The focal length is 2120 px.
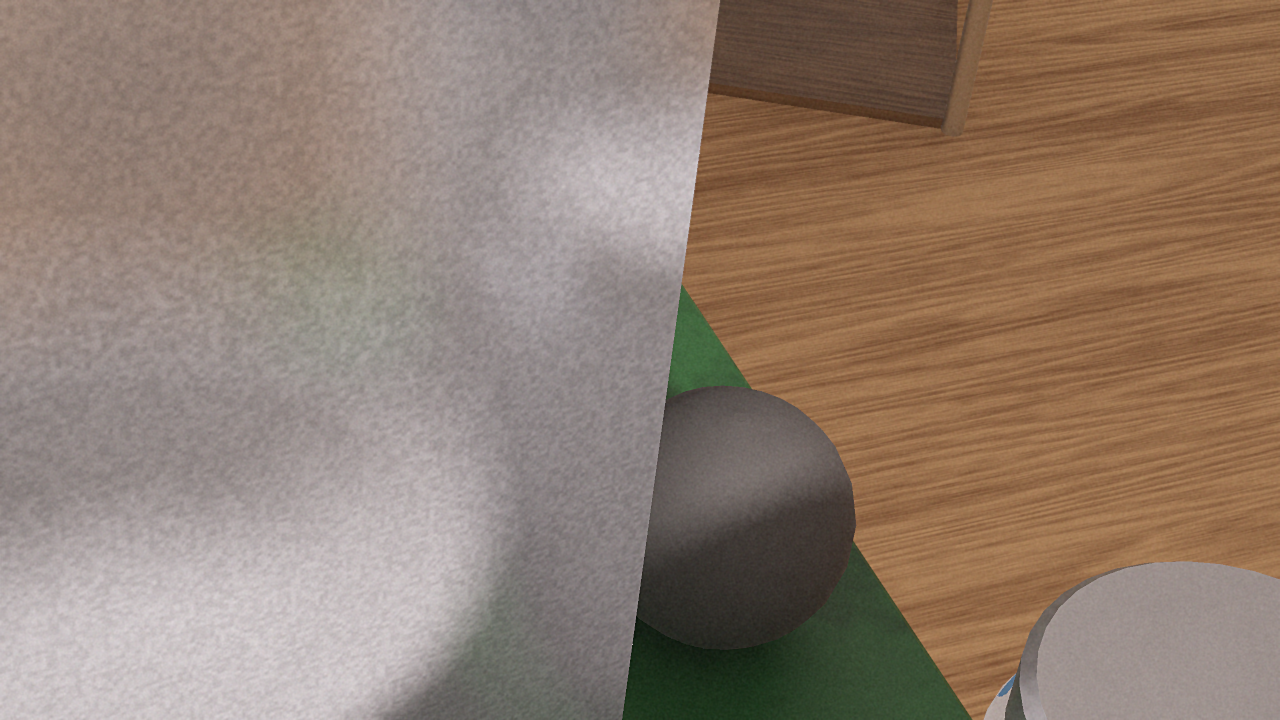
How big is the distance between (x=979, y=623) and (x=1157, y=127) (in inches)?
28.66

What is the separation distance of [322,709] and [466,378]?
0.059m

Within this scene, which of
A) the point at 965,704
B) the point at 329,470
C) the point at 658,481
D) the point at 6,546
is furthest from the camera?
the point at 965,704

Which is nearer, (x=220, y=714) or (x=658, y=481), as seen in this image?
(x=220, y=714)

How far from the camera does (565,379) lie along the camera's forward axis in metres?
0.293

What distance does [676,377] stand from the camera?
0.519m

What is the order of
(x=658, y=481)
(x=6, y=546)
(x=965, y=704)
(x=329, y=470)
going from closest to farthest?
(x=6, y=546) → (x=329, y=470) → (x=658, y=481) → (x=965, y=704)

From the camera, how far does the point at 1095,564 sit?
153.6 cm

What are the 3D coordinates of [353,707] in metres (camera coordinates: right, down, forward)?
(-0.042, 0.051, 0.312)

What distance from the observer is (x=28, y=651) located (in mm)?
271

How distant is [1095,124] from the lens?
6.615ft

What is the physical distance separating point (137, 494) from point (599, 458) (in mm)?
71

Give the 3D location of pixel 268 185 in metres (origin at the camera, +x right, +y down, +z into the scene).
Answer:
(-0.043, -0.020, 0.246)

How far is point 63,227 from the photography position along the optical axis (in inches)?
9.26

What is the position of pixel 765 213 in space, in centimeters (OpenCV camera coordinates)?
(10.9, -12.8, 184.6)

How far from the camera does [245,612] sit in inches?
11.32

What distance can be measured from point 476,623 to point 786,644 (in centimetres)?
15.0

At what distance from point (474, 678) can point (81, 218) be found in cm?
11.4

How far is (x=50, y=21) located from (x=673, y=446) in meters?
0.219

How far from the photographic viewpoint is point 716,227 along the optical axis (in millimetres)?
1822

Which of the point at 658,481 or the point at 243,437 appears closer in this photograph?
the point at 243,437

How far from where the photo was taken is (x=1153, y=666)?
299mm

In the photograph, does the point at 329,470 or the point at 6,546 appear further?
the point at 329,470
